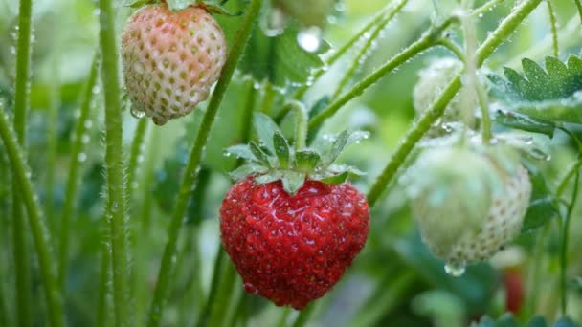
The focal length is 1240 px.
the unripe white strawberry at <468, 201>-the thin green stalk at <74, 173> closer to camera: The unripe white strawberry
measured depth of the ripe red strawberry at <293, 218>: 247 millimeters
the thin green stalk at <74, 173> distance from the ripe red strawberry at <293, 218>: 87 millimeters
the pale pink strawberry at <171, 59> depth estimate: 236 millimeters
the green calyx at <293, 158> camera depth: 253 millimeters
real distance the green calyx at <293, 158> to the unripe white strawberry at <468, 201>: 54 millimeters
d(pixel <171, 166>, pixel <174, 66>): 94 millimeters
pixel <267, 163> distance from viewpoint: 256 millimeters
